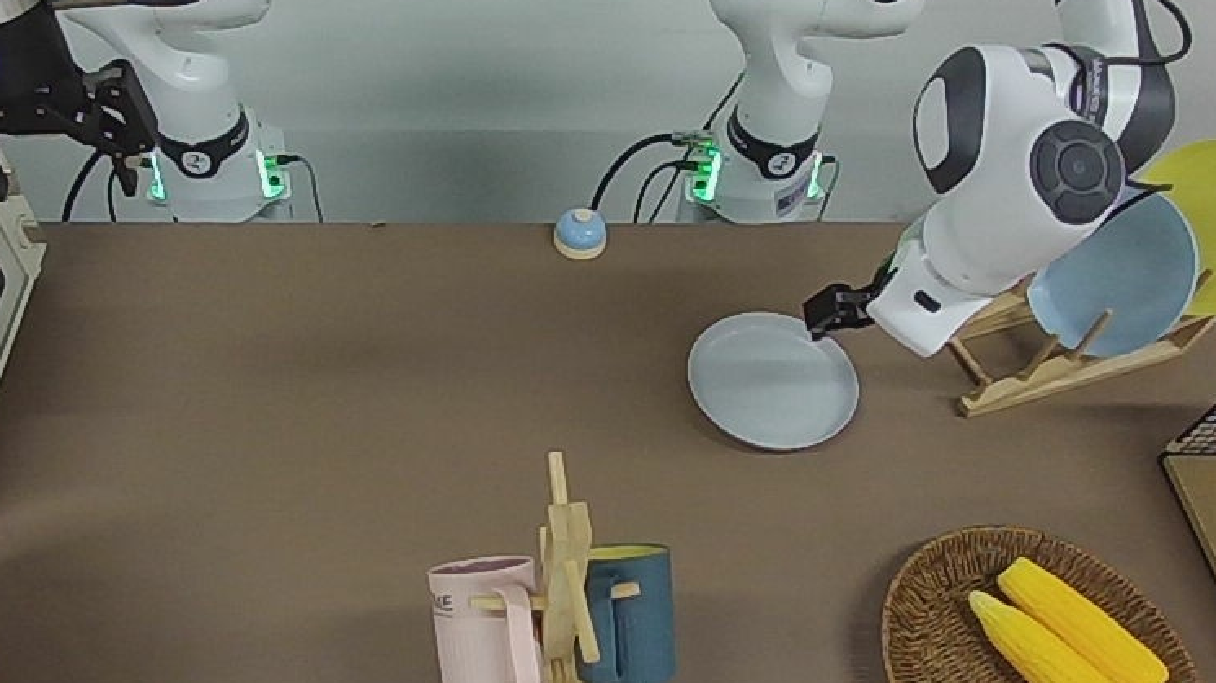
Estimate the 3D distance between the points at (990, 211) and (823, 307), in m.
0.225
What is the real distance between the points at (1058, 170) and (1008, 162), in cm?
3.2
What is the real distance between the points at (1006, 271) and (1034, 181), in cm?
8.9
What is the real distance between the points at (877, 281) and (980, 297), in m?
0.108
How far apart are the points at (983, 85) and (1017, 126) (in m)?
0.048
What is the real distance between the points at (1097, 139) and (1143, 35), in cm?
14.5
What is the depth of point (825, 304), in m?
0.927
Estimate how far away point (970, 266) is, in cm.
76.5
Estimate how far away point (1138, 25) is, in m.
0.754
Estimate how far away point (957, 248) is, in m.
0.760
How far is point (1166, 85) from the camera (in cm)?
73.3
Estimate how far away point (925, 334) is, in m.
0.803
